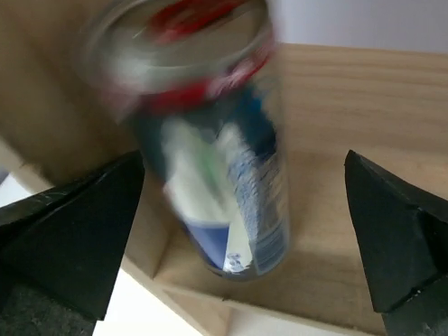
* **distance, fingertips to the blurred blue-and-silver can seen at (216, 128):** 2.2 in
